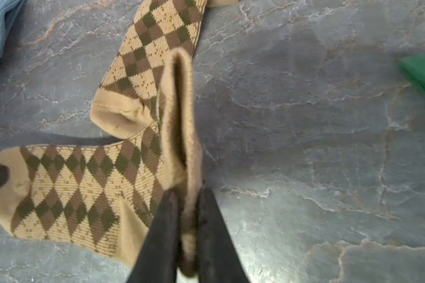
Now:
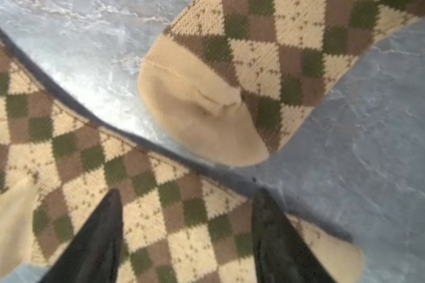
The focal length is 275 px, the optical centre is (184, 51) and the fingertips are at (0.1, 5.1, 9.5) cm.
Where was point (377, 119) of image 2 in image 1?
[236, 77]
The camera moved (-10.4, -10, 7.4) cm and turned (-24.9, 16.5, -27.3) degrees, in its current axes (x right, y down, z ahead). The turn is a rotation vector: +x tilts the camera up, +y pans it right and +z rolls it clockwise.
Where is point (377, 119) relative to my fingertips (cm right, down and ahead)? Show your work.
Same point in image 1: (236, 77)
Lens distortion: small
With the camera's turn undone = (236, 77) rotated by (24.9, -16.5, 27.3) degrees = (169, -39)
Shift in x = 169 - 377 = -208 px
Pixels from centre = 169 - 184 = -15 px
Depth = (focal length · move right - pixels from centre · move ahead) / shift = (275 · (-10.4) - (-15) · 7.4) / (-208) = (-2860 - (-111)) / (-208) = -2749 / (-208) = 13.2 cm
Right of the camera ≈ 9.3 cm
Down from the camera ≈ 3.1 cm
Offset = (right, down, depth) - fingertips = (9.3, 3.1, 13.2) - (0.1, 5.1, 9.5) = (9.2, -2.0, 3.7) cm
Between the fingers? no
